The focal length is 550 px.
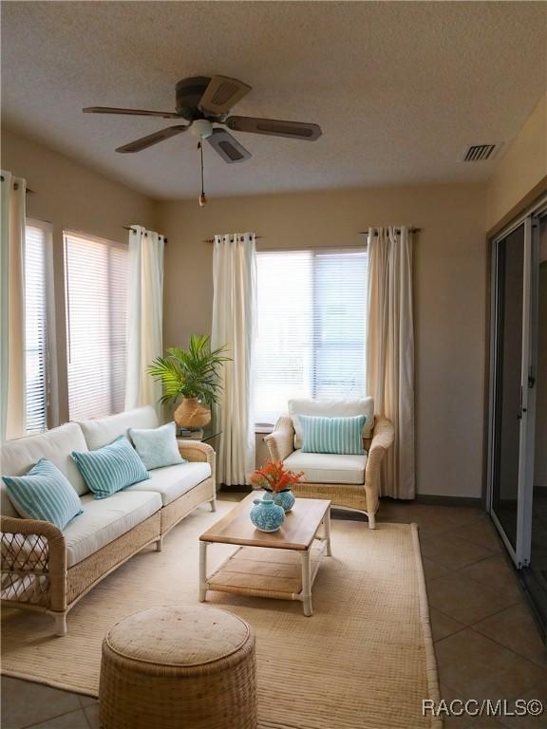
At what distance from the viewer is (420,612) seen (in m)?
2.94

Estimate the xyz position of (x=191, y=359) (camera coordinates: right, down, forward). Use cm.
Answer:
(-74, -5, 491)

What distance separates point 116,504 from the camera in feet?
11.1

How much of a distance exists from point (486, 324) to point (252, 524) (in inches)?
109

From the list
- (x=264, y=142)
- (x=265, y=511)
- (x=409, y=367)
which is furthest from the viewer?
(x=409, y=367)

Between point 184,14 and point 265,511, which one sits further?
point 265,511

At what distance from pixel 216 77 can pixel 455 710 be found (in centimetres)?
274

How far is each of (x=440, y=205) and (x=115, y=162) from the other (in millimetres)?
2753

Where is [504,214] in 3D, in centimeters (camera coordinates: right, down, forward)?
(164, -106, 386)

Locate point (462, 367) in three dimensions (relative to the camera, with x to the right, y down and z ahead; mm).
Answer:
(1667, 29, 4820)

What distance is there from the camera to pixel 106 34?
93.0 inches

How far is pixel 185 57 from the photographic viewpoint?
8.34 ft

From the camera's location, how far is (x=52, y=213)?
3934 mm

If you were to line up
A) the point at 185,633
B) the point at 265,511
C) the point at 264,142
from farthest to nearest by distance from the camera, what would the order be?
the point at 264,142, the point at 265,511, the point at 185,633

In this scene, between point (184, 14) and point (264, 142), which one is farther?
point (264, 142)

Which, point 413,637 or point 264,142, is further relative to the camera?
point 264,142

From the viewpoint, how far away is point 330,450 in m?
4.62

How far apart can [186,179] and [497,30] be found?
286 cm

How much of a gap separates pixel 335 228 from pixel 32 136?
8.62 ft

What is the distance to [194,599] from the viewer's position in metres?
3.12

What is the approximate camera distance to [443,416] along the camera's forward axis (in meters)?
4.87

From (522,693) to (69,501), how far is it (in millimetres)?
2390

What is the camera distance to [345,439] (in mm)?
4605
